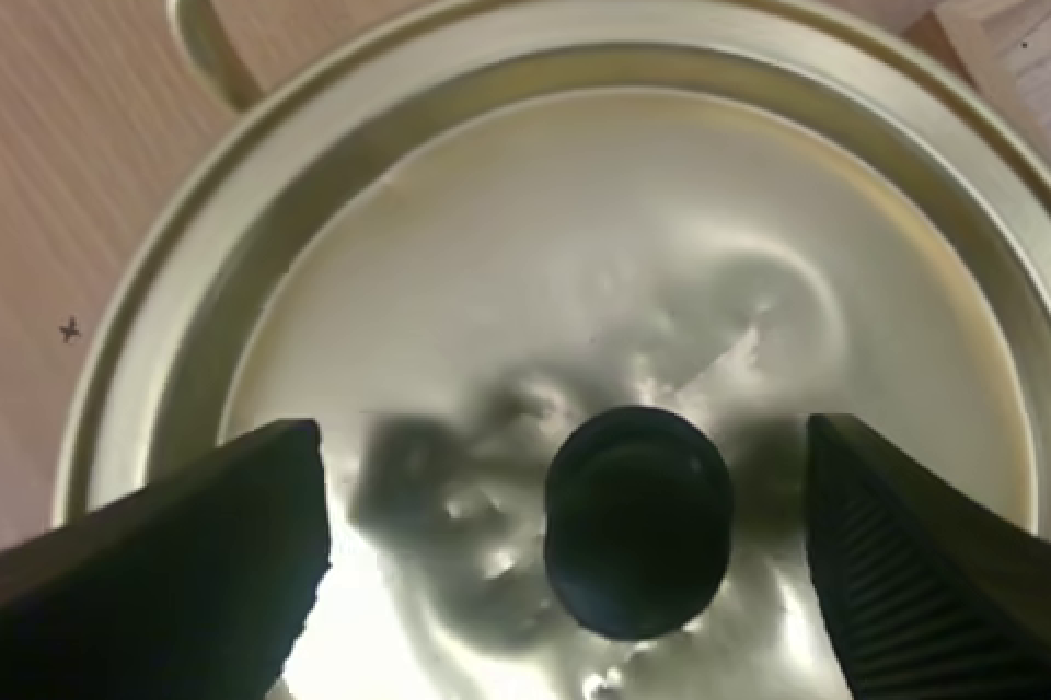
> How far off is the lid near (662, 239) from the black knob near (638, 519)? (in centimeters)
The distance is about 4.8 cm.
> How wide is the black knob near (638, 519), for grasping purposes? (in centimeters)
Around 2.3 cm across.
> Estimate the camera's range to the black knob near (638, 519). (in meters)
I'd estimate 0.105 m.
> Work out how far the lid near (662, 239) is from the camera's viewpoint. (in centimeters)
Around 13.8 cm.
